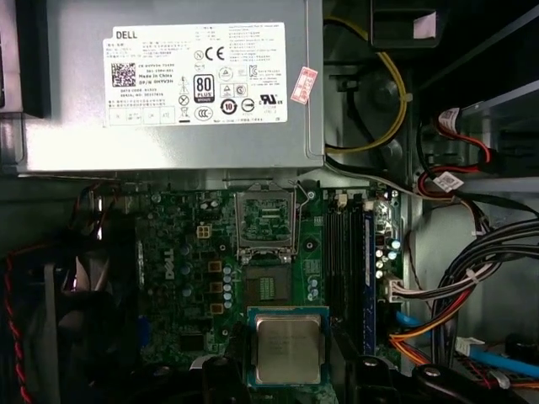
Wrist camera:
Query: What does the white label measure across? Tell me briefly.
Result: The white label measures 4.2 cm across.
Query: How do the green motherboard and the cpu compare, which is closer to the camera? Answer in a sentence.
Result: Of the two, the green motherboard and the cpu, the one nearest the camera is the cpu.
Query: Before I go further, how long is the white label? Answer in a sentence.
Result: The maximum extent of the white label is roughly 7.8 cm.
